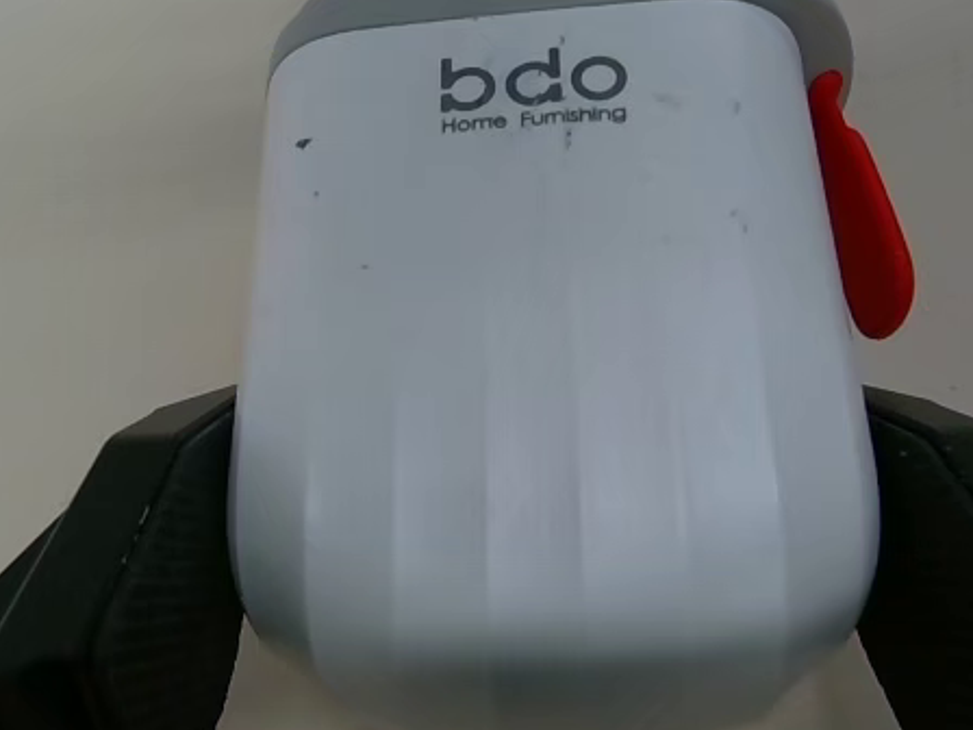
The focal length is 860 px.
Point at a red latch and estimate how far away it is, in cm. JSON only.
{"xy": [850, 207], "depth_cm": 10.2}
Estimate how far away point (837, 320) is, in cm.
8.1
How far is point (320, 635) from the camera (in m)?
0.072
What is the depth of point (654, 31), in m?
0.090
